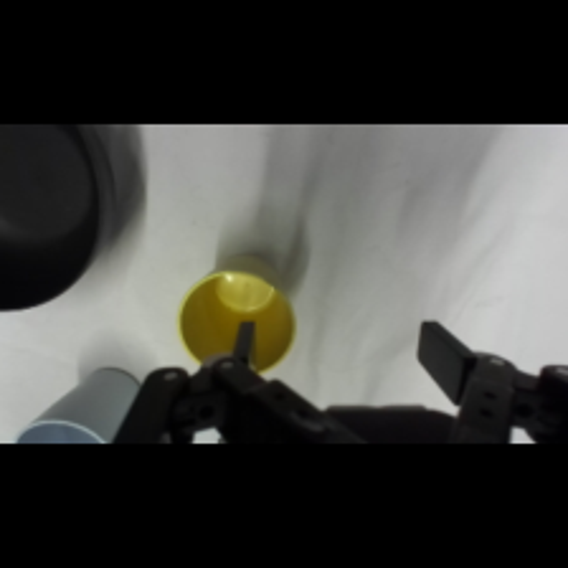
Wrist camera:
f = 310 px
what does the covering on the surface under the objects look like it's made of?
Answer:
white fabric
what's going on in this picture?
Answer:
a black robot gripper is reaching over a white surface, with one finger at a yellow cup and a pale blue cup and a round black container nearby.
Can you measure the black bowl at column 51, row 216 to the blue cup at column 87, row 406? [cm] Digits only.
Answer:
16
